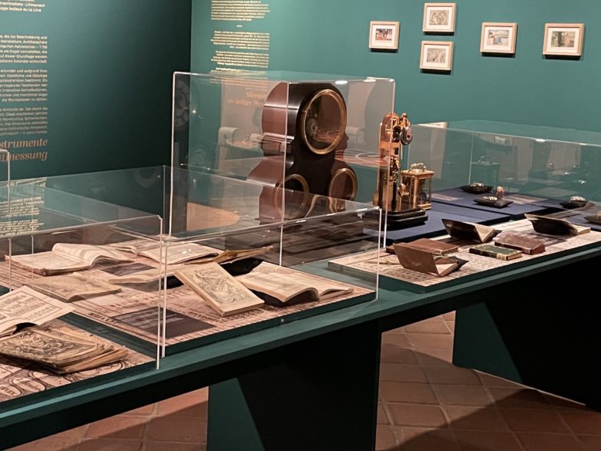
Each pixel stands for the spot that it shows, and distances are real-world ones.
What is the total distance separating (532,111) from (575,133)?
7.21 ft

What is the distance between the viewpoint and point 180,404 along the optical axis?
4.50m

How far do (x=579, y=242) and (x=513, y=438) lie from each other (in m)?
0.90

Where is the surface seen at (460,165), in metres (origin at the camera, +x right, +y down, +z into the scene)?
(0.78, -0.29, 4.89)

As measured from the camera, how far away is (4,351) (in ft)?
7.34

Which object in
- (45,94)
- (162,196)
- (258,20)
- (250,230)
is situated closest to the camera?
(250,230)

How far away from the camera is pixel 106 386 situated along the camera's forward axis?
2205 millimetres

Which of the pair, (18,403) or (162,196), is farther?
(162,196)

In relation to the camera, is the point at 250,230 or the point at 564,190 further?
the point at 564,190

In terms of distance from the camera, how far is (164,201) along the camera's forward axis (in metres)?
3.59

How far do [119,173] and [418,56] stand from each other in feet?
14.0

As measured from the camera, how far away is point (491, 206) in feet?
15.3

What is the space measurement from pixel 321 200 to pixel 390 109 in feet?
3.82

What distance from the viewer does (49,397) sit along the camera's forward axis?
212 centimetres

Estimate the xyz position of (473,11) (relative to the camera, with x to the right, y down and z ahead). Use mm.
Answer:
(1235, -1540, 7182)

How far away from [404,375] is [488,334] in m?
0.48

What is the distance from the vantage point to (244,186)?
365 cm

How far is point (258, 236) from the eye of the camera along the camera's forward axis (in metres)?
3.04

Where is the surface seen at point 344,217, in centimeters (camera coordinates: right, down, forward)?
(14, -3, 321)

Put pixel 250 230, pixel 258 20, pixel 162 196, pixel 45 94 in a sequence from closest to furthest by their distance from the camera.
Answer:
pixel 250 230 < pixel 162 196 < pixel 45 94 < pixel 258 20

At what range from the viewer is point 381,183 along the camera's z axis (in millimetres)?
4187

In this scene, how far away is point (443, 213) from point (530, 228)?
1.26ft
